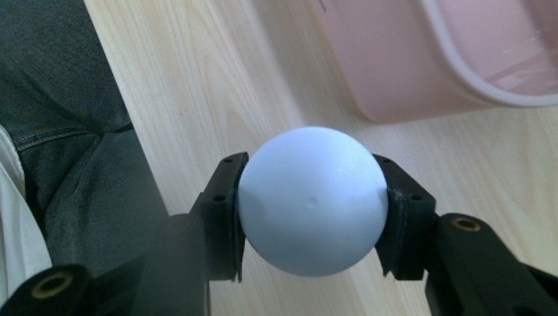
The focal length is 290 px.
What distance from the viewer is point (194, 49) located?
20.9 cm

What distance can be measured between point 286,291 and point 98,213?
206 mm

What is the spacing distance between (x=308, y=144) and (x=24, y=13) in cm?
35.2

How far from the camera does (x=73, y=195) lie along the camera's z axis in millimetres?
284

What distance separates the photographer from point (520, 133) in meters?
0.196

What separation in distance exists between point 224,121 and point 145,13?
0.325ft

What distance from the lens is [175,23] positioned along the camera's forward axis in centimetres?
20.9

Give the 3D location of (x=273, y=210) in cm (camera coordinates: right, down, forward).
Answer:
(-0.2, 1.5, 7.9)

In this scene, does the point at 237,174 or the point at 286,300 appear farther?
the point at 286,300

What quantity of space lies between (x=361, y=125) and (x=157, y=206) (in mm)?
217

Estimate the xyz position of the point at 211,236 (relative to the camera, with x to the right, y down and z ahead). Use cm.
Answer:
(-1.8, 2.1, 7.5)

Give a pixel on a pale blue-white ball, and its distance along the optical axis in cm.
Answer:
(312, 198), 7.8 cm

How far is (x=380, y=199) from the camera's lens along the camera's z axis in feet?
0.267

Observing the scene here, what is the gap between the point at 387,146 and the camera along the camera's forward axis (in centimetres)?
20.3

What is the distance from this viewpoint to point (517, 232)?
199 millimetres

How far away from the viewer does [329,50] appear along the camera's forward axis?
0.202m

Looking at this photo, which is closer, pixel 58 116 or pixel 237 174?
pixel 237 174

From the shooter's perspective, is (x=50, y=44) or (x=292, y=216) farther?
(x=50, y=44)
